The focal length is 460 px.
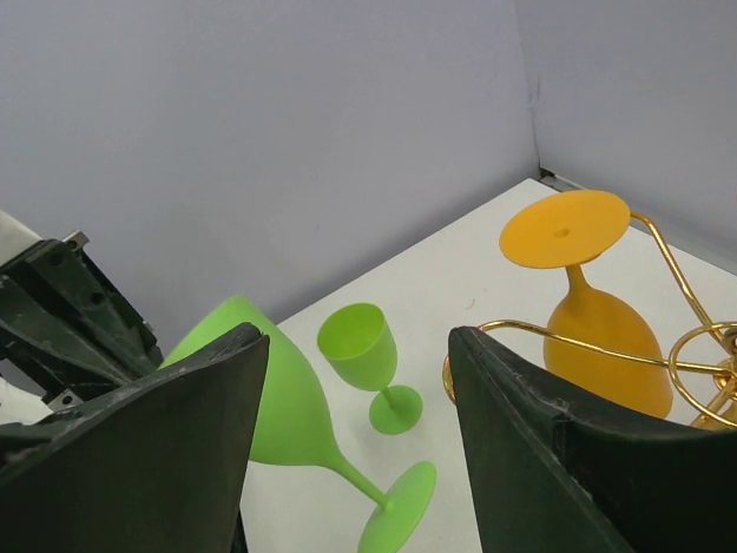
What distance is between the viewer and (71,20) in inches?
21.27

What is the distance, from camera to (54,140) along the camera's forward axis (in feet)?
1.96

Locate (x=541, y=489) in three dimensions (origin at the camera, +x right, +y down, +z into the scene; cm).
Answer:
(2.8, 3.5, 7.5)

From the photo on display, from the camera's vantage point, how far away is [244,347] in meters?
0.12

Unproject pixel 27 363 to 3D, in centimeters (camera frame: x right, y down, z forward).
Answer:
(-20.4, 5.2, 27.2)

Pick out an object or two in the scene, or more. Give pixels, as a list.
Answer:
- held glass (285, 408)

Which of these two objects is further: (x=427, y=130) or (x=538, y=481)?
(x=427, y=130)

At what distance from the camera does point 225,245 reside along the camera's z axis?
30.28 inches

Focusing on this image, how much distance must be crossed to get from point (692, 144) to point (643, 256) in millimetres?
161

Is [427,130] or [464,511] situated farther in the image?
[427,130]

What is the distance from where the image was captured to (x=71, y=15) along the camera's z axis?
0.54 meters

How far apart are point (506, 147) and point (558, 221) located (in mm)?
644

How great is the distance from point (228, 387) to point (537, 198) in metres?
0.84

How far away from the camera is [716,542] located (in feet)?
0.14

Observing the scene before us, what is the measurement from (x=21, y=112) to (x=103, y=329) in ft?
1.54

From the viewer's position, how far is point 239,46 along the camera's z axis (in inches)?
24.56

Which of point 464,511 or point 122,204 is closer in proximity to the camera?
point 464,511

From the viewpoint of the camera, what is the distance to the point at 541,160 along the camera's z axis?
919 millimetres
